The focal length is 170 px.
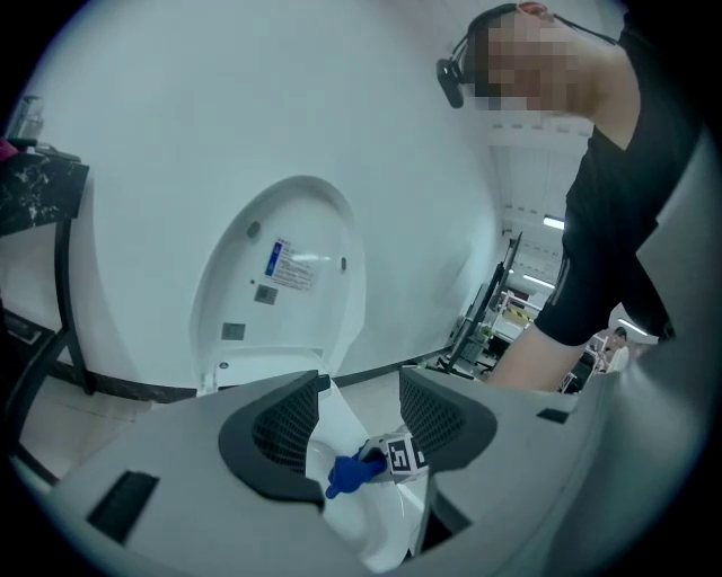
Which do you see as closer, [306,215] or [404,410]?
[404,410]

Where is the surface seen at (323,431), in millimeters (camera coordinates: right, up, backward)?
(-111, -409, -388)

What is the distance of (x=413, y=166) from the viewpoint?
0.719 meters

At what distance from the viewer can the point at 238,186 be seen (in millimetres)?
314

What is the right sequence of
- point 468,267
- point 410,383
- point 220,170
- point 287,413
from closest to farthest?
1. point 287,413
2. point 410,383
3. point 220,170
4. point 468,267

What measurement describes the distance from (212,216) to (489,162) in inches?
88.83

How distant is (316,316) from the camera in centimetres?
49.2

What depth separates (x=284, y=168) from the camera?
14.68 inches

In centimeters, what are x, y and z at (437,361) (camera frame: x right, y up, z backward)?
(105.4, -106.3, -219.0)

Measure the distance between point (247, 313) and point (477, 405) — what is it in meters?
0.436

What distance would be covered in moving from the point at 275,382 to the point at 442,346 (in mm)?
2584

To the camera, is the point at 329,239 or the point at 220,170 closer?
the point at 220,170

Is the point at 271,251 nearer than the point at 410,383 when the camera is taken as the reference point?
No

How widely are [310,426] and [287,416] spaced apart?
3.5cm

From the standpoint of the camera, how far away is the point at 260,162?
1.074 ft

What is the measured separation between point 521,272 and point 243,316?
5.183 meters

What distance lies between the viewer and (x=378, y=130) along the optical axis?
53.2 cm

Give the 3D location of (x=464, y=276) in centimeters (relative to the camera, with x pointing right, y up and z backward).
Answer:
(111.7, 10.9, -171.4)

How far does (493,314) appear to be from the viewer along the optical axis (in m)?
2.060

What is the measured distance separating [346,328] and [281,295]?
0.244 metres

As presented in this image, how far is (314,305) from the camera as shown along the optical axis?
0.480 metres

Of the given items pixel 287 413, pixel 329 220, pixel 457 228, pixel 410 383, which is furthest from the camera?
pixel 457 228

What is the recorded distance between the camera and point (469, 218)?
1323mm
